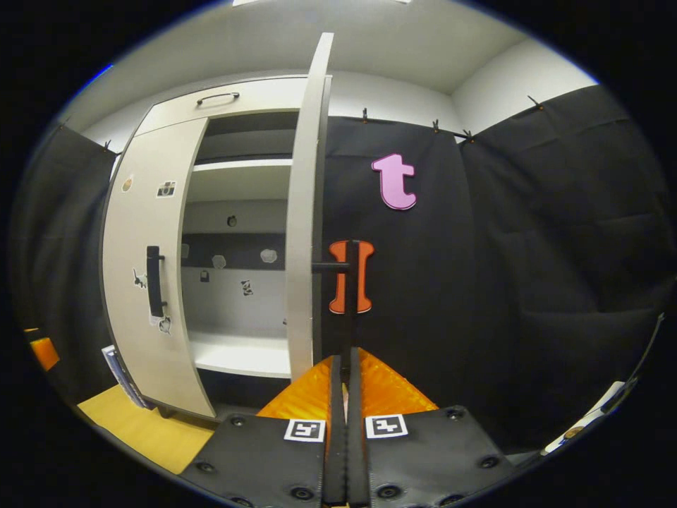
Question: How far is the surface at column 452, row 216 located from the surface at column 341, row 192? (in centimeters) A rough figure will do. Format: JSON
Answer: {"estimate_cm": 49}

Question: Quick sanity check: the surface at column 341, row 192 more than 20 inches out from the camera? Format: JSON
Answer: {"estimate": true}

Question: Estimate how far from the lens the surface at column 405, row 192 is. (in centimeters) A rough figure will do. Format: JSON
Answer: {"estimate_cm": 88}

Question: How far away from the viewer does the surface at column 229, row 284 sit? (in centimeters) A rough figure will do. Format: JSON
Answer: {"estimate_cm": 64}

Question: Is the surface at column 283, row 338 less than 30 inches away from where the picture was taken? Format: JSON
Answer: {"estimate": true}

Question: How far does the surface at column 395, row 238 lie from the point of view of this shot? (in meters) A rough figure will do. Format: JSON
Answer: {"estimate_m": 0.86}

